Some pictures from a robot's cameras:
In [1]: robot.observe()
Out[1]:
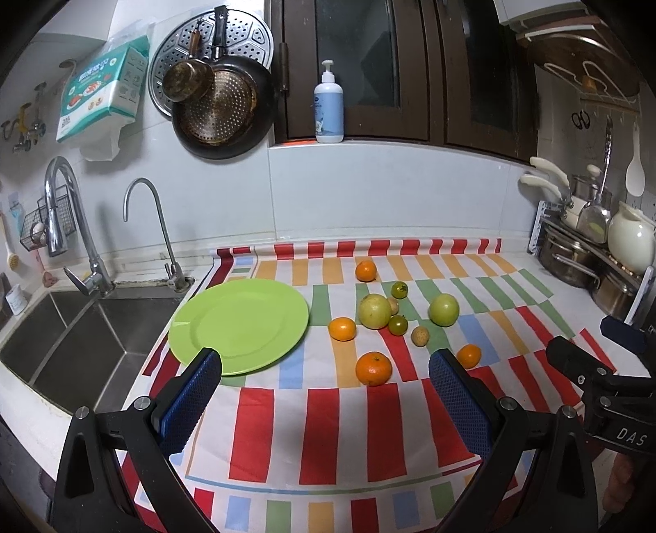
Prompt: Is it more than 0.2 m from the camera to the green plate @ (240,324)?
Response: Yes.

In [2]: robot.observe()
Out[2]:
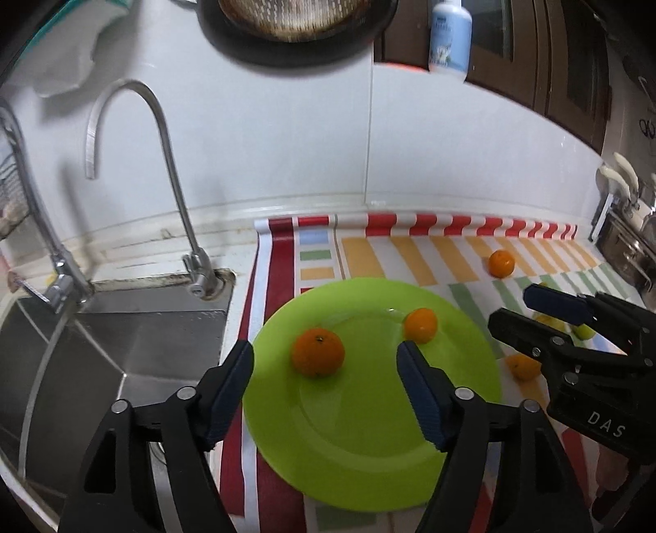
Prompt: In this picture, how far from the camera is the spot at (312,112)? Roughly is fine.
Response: Looks like 0.26 m.

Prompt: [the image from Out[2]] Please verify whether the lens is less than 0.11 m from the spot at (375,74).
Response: No.

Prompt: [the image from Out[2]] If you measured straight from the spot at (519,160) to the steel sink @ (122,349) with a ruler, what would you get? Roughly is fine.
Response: It comes to 0.67 m.

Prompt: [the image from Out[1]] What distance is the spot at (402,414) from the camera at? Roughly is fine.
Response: Its depth is about 0.23 m.

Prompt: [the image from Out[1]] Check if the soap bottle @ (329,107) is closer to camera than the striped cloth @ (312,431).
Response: No.

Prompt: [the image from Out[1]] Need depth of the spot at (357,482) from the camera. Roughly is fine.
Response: The camera is 0.17 m from the spot at (357,482).

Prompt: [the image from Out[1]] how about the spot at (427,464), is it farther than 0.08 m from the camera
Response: Yes.

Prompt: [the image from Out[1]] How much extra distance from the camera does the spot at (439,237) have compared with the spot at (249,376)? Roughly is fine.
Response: The spot at (439,237) is farther by 0.26 m.

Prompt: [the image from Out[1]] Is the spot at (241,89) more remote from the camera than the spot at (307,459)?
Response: Yes.

